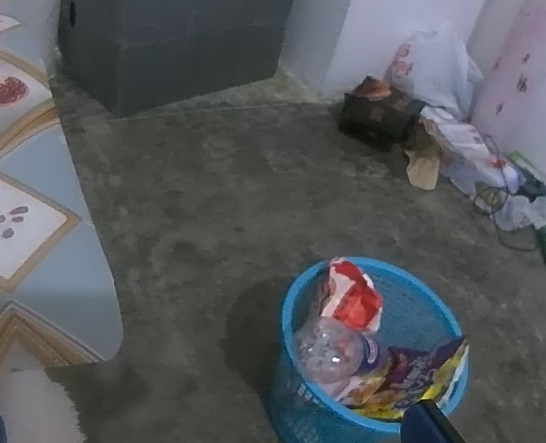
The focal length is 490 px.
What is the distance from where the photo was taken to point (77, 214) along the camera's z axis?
9.92 inches

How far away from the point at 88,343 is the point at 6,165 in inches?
5.32

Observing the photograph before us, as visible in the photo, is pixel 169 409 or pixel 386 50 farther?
pixel 386 50

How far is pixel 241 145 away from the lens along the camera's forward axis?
1.15m

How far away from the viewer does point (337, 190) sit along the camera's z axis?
3.640 feet

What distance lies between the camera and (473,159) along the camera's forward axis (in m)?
1.20

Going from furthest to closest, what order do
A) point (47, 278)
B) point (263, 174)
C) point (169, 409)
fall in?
point (263, 174) → point (169, 409) → point (47, 278)

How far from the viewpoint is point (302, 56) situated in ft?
4.63

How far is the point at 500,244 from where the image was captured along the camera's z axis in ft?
3.70

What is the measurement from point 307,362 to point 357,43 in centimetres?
106.4

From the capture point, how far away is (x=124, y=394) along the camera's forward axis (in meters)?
0.64

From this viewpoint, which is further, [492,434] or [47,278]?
[492,434]

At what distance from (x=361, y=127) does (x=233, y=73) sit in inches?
14.77

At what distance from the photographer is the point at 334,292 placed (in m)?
0.59

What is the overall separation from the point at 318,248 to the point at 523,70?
0.83 meters

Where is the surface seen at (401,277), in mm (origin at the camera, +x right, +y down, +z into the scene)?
(175, 73, 646)

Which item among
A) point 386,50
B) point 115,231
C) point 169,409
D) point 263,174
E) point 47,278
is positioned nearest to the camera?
point 47,278

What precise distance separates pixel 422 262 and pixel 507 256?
278 millimetres

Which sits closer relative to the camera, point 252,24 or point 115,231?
point 115,231

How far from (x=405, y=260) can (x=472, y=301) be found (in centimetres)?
16.9

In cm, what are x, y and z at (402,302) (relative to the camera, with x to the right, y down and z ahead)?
(18.1, 10.8, 65.4)

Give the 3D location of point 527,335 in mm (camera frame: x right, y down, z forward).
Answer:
(553, 226, 930)

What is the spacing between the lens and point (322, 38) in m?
1.34
